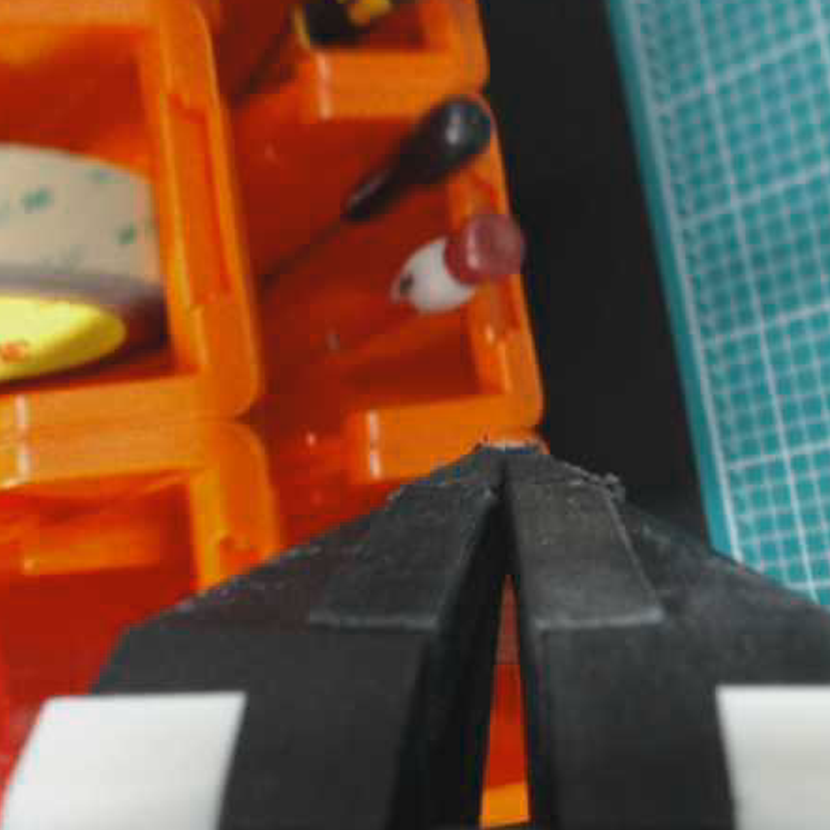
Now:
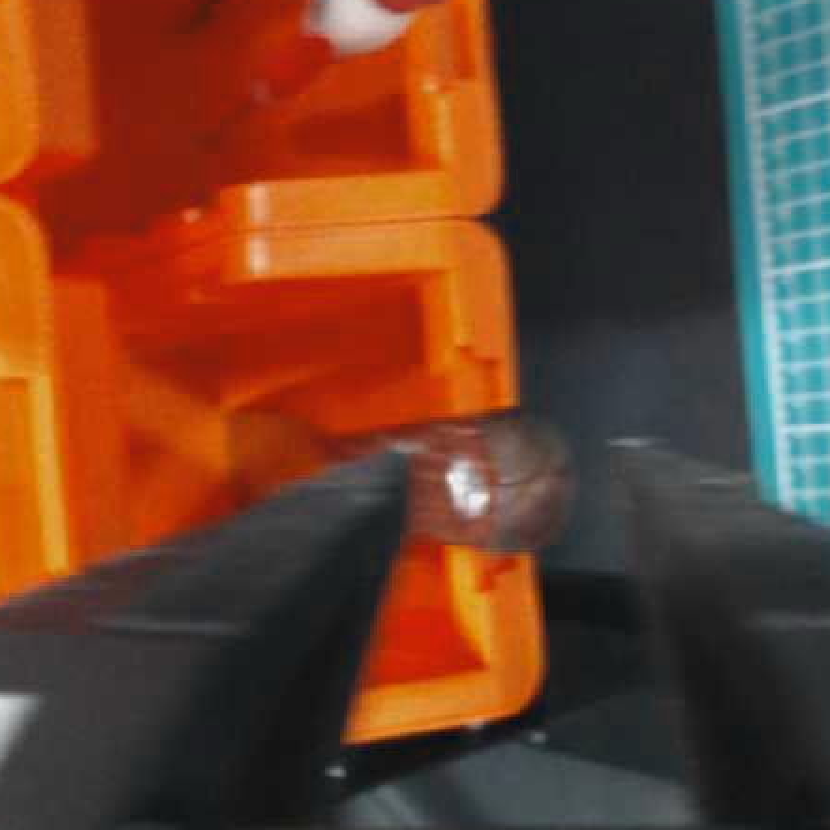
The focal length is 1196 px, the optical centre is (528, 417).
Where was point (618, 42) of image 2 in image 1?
[581, 294]
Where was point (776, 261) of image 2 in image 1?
[729, 458]
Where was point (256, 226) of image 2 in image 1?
[372, 441]
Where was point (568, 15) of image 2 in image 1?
[536, 275]
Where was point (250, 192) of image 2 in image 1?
[368, 416]
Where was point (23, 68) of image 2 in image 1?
[248, 336]
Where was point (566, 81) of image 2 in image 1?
[538, 326]
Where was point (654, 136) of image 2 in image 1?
[616, 366]
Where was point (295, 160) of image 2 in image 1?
[350, 397]
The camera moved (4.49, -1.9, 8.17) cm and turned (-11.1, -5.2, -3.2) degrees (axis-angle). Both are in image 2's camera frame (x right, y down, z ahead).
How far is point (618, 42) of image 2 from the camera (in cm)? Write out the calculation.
Same point in image 1: (581, 294)
Lens distortion: small
Without the rotation = (581, 294) rotated by (11.1, 5.2, 3.2) degrees = (709, 56)
Shift in x = 709 - 618 = 91 px
Pixels from centre = 709 - 528 = 181 px
Depth = (focal length * move right - pixels from centre * move ahead) / shift = (1196 * 4.49 - 181 * 8.17) / 91 = (5370.04 - 1478.77) / 91 = 3891.27 / 91 = 42.8 cm
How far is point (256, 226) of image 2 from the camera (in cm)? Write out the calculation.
Same point in image 1: (372, 441)
Lens distortion: small
Without the rotation = (372, 441) rotated by (11.1, 5.2, 3.2) degrees = (486, 202)
Shift in x = 486 - 256 = 230 px
Pixels from centre = 486 - 528 = -42 px
Depth = (focal length * move right - pixels from centre * move ahead) / shift = (1196 * 4.49 - (-42) * 8.17) / 230 = (5370.04 - (-343.14)) / 230 = 5713.18 / 230 = 24.8 cm
